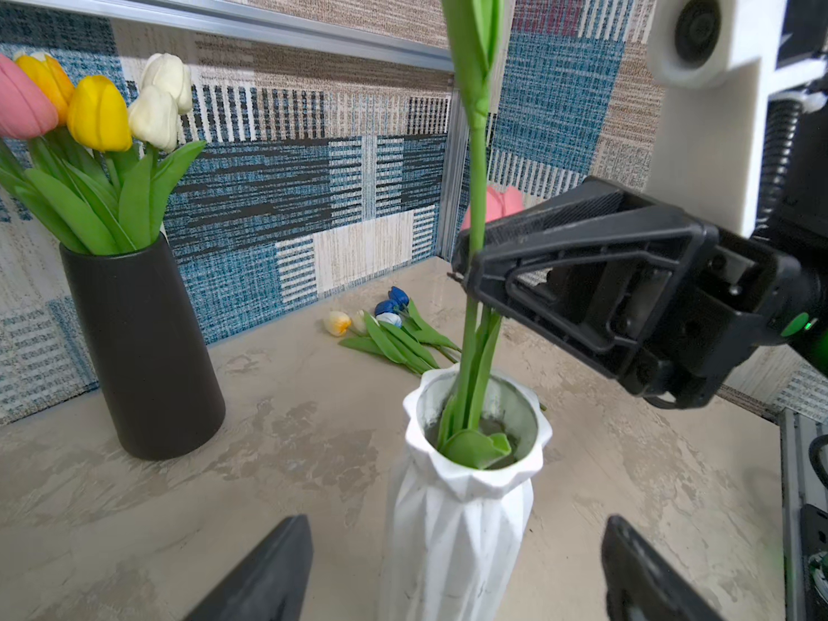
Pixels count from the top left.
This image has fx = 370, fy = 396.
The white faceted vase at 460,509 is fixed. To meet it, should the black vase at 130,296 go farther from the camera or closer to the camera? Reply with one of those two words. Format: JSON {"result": "closer"}
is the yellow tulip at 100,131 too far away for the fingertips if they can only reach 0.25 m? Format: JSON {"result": true}
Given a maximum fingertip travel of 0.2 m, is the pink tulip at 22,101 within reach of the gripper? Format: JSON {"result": false}
